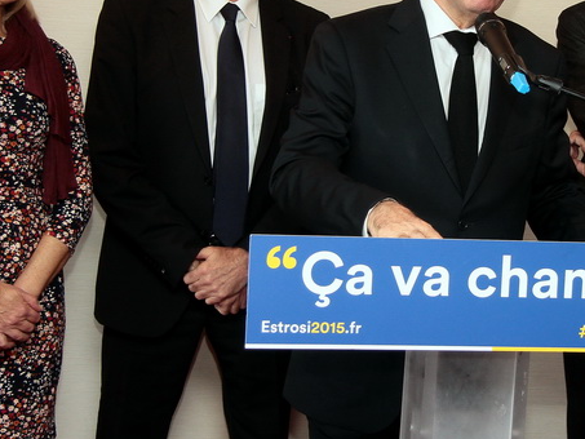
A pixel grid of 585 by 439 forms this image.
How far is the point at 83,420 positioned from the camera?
11.9 ft

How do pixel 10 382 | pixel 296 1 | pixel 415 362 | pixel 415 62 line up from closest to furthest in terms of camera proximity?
pixel 415 362
pixel 415 62
pixel 10 382
pixel 296 1

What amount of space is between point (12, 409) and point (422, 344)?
140 centimetres

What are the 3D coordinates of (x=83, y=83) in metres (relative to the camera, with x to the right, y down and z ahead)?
(-0.69, -0.45, 3.51)

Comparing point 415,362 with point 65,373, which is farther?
point 65,373

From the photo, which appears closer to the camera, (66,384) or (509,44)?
(509,44)

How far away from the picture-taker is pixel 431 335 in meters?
1.66

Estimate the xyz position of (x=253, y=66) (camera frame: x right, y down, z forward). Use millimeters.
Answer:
(-113, -448, 3067)

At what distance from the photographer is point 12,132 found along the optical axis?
2.64 meters

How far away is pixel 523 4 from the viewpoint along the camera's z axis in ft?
12.0

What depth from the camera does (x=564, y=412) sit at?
3814 millimetres

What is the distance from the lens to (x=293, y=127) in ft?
7.33

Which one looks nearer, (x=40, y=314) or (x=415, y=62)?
(x=415, y=62)

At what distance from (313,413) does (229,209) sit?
0.95 meters

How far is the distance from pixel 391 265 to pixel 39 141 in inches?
53.1

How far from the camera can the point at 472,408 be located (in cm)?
176

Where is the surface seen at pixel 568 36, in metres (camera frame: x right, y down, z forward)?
(0.77, -0.51, 2.85)

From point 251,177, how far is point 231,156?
3.1 inches

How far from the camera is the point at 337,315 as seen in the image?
1.65m

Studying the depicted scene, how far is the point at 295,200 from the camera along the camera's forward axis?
209 cm

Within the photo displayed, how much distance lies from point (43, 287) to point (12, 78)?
1.74 feet

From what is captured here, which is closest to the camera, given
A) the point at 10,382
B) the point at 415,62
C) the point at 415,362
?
the point at 415,362

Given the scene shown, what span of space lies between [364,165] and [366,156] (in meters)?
0.02
